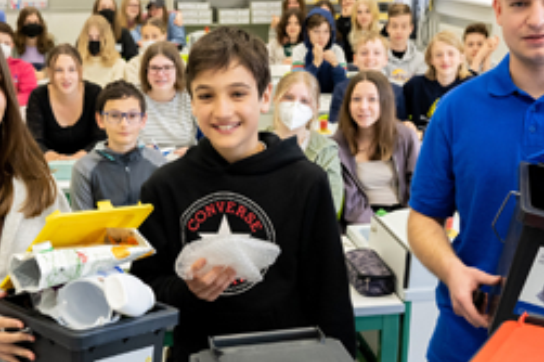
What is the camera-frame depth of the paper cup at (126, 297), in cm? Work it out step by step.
Edges: (105, 295), (155, 295)
True span across the view ≈ 7.5 cm
Span in pixels = 155 - 105 = 50 px
Focal length ≈ 740 px
Distance = focal length * true span / span in pixels = 740 * 7.5 / 50 = 111.0 cm
